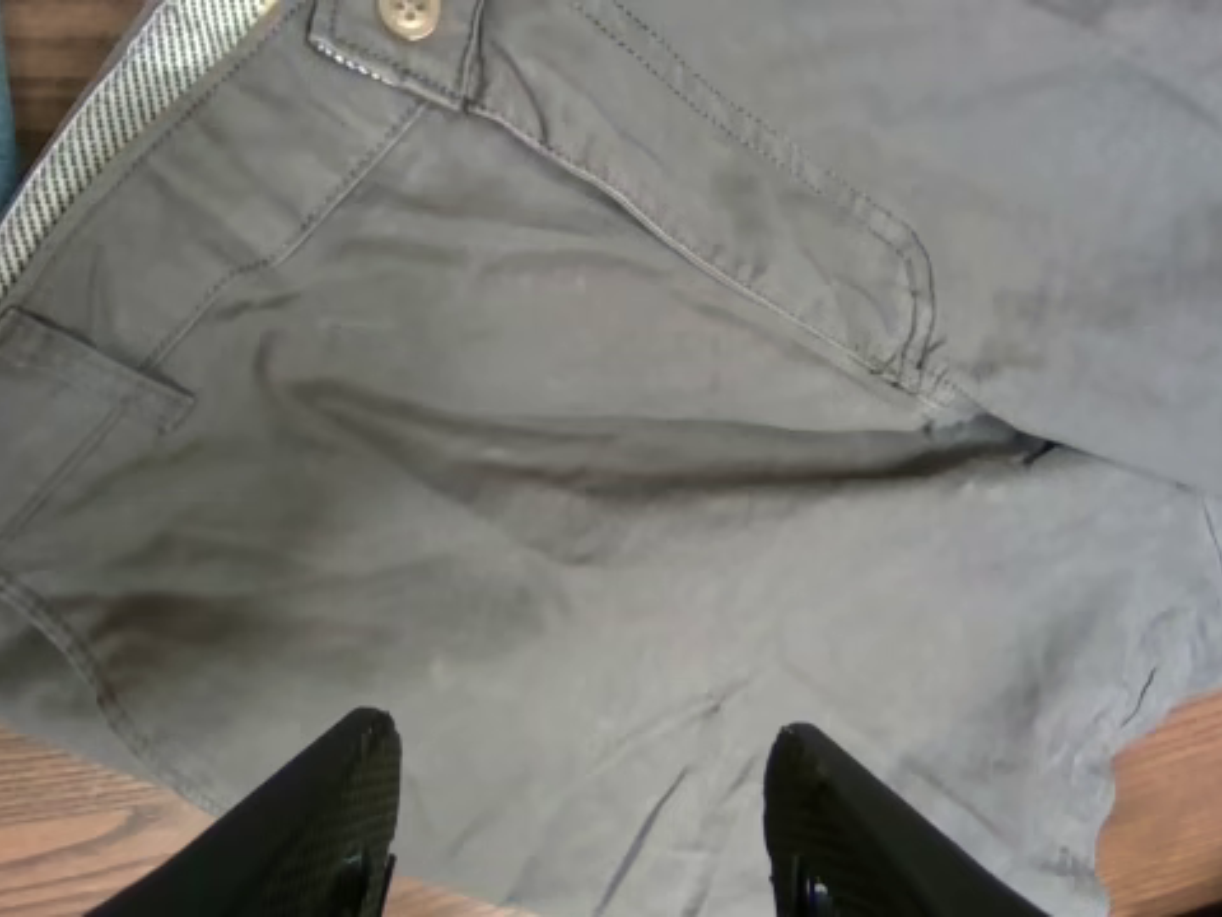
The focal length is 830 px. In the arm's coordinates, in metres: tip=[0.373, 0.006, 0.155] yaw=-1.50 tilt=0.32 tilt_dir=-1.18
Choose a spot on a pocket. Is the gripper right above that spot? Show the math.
Pocket: pixel (34, 396)
Where the gripper would land: (416, 387)
Error right in the image ~ -0.098 m
Error up in the image ~ 0.006 m
Image right, in the arm's axes = (cos(yaw), sin(yaw)) = (cos(-1.50), sin(-1.50)) = (0.071, -0.997)
Image up, in the arm's axes = (-sin(yaw), cos(yaw)) = (0.997, 0.071)
Move = error right * image right + error up * image up = -0.098 * (0.071, -0.997) + 0.006 * (0.997, 0.071) = (-0.001, 0.098) m
Goal = tip + move = (0.373, 0.006) + (-0.001, 0.098) = (0.372, 0.104) m
Distance to move = sqrt((-0.001)**2 + 0.098**2) = 0.098 m
Lined up (within 0.02 m)? 0.098 >= 0.02, so no
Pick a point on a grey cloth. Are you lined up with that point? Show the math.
Grey cloth: pixel (492, 411)
Where the gripper would land: (416, 387)
Error right in the image ~ 0.022 m
Error up in the image ~ -0.009 m
Image right, in the arm's axes = (cos(yaw), sin(yaw)) = (cos(-1.50), sin(-1.50)) = (0.071, -0.997)
Image up, in the arm's axes = (-sin(yaw), cos(yaw)) = (0.997, 0.071)
Move = error right * image right + error up * image up = 0.022 * (0.071, -0.997) + (-0.009) * (0.997, 0.071) = (-0.007, -0.023) m
Goal = tip + move = (0.373, 0.006) + (-0.007, -0.023) = (0.366, -0.017) m
Distance to move = sqrt((-0.007)**2 + (-0.023)**2) = 0.024 m
Lined up (within 0.02 m)? 0.024 >= 0.02, so no
